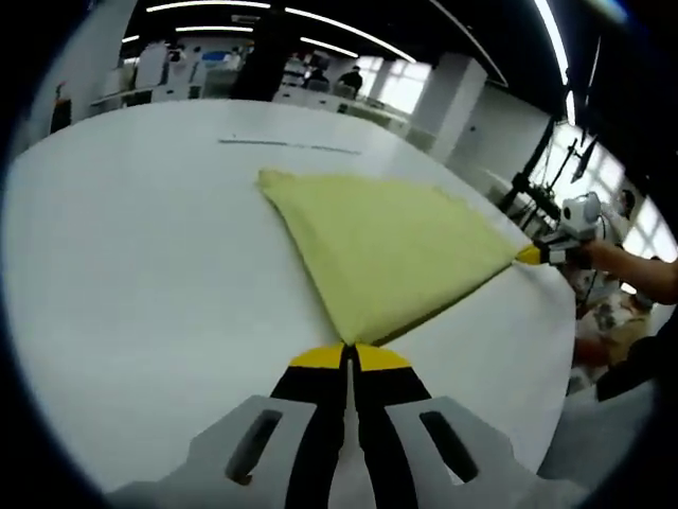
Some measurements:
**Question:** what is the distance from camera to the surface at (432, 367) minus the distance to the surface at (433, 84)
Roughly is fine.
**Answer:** -330 cm

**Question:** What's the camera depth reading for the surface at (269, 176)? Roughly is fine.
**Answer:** 25 cm

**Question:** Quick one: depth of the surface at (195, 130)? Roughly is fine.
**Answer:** 32 cm

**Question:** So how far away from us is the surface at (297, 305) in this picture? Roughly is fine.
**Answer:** 14 cm

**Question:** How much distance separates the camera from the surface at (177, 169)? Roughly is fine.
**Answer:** 21 cm

